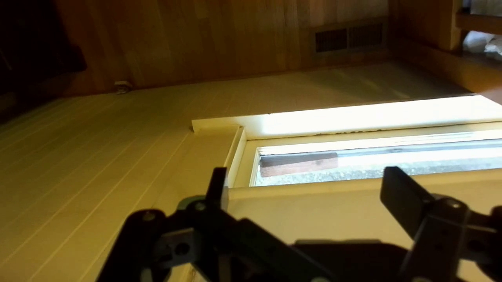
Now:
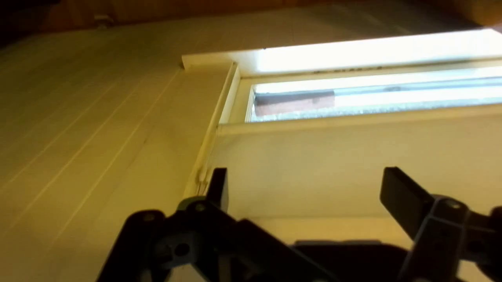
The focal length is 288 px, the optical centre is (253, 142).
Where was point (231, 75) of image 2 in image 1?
[237, 138]
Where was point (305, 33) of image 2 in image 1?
[308, 98]
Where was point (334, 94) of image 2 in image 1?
[337, 155]
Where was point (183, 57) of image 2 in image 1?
[193, 121]
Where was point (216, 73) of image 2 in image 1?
[223, 135]
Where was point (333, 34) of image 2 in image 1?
[334, 98]
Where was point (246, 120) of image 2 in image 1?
[251, 183]
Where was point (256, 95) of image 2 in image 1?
[261, 156]
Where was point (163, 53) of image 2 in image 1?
[175, 116]
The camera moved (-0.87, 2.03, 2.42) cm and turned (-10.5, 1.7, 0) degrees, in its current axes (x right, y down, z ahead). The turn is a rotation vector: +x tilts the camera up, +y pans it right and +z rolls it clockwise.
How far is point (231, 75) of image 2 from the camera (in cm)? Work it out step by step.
Same point in image 1: (237, 138)
Lens distortion: small
Without the rotation = (237, 138) rotated by (10.5, -1.7, 0) degrees = (228, 84)
Parallax in y = 84 - 75 = 9 px, too small to triangulate
Depth by eye ≈ 74.8 cm
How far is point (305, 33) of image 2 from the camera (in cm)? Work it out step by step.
Same point in image 1: (308, 98)
Lens distortion: small
Without the rotation = (308, 98) rotated by (10.5, -1.7, 0) degrees = (302, 42)
Parallax in y = 42 - 33 = 9 px, too small to triangulate
Depth by eye ≈ 90.9 cm
